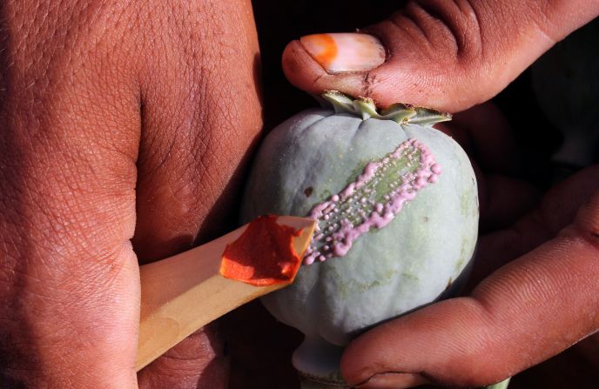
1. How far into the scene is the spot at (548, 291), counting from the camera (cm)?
19.9
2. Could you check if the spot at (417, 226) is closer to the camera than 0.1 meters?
nope
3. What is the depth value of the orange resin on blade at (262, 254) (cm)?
18.9
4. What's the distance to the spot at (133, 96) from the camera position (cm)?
19.2
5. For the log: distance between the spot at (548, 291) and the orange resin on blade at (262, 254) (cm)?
5.4
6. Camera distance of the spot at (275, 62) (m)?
0.256
